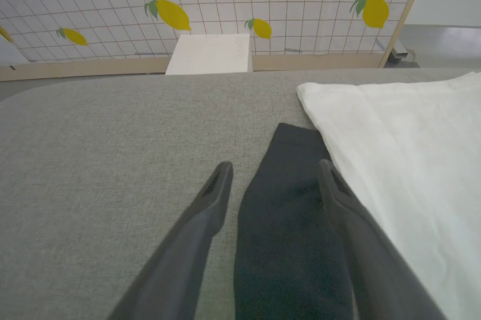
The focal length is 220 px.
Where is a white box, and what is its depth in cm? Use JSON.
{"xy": [209, 54], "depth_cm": 63.7}
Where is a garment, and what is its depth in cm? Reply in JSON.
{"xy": [292, 282], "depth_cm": 12.2}
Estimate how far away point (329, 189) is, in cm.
9.5
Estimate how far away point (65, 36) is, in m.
0.676
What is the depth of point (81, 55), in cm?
73.8
